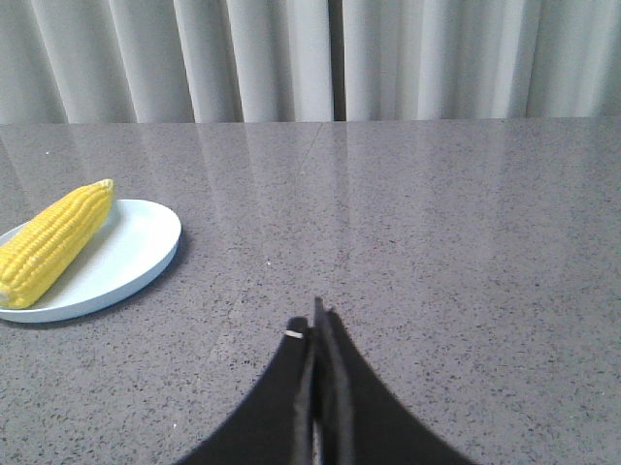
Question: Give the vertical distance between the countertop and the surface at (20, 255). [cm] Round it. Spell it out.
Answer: Four centimetres

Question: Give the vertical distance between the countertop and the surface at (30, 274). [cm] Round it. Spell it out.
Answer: Three centimetres

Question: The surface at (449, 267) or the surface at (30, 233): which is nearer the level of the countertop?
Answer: The surface at (449, 267)

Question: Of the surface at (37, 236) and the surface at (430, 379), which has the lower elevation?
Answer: The surface at (430, 379)

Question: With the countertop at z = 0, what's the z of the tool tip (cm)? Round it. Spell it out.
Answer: Sixteen centimetres

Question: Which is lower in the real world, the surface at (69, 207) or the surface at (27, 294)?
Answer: The surface at (27, 294)

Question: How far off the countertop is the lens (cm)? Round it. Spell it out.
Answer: Twenty-four centimetres

